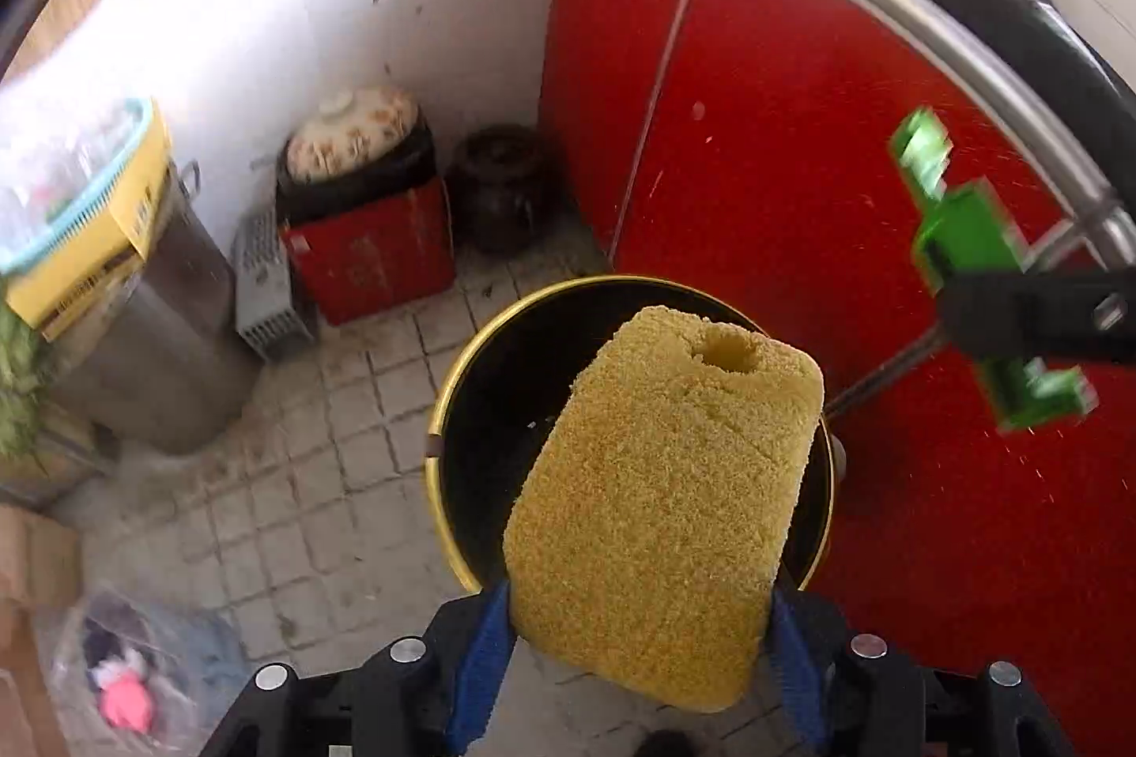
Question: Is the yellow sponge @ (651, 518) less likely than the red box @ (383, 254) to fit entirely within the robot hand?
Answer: No

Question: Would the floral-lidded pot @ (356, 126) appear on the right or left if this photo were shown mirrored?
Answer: Right

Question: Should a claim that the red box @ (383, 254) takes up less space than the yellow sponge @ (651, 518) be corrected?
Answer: Yes

